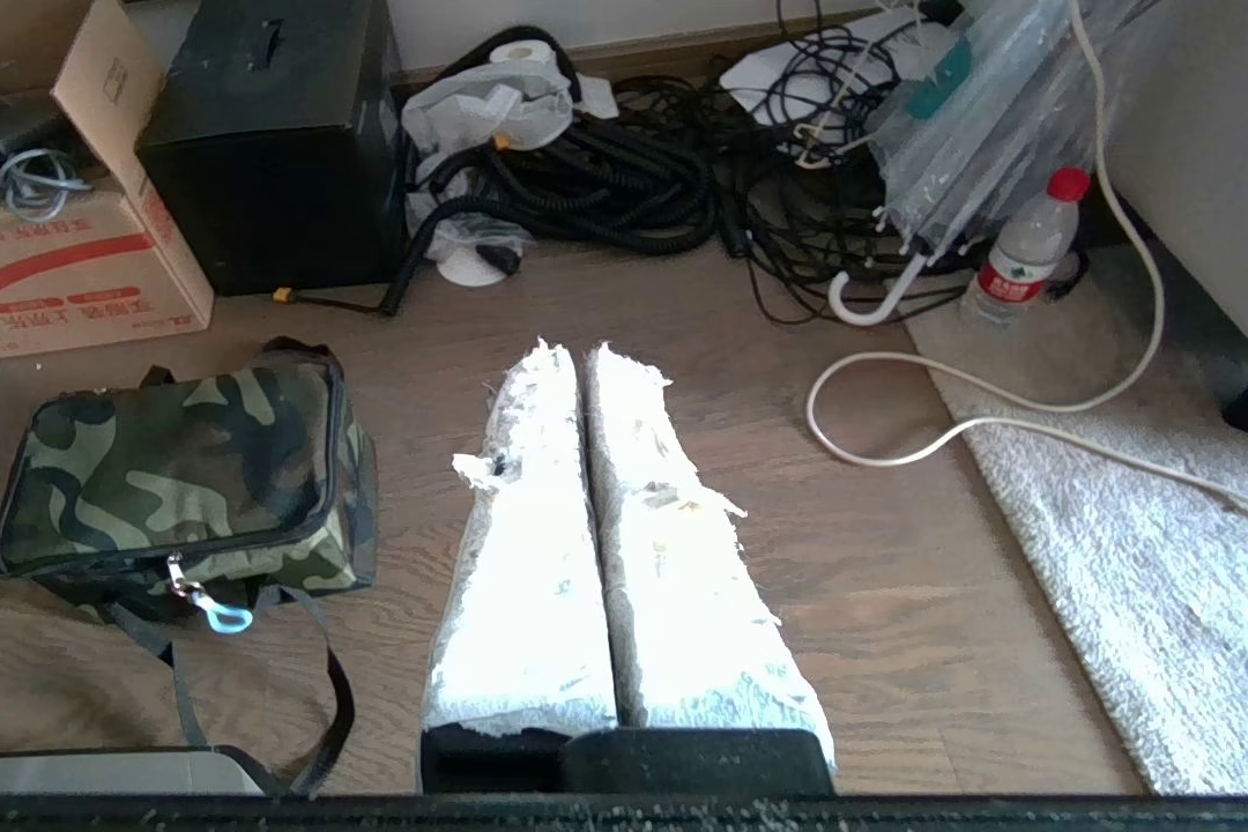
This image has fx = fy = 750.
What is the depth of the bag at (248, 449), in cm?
71.8
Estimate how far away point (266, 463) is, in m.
0.69
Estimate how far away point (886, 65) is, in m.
1.09
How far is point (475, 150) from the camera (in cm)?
109.1
